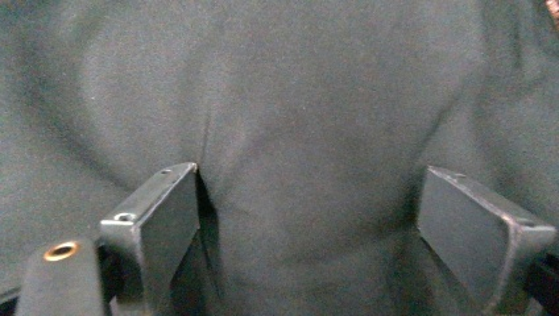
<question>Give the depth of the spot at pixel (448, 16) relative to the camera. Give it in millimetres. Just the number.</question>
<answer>125</answer>
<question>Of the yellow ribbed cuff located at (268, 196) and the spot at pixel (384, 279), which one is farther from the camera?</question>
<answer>No yellow ribbed cuff visible</answer>
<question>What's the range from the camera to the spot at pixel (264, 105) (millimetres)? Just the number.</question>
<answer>121</answer>
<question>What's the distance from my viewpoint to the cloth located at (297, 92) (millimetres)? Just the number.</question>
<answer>122</answer>
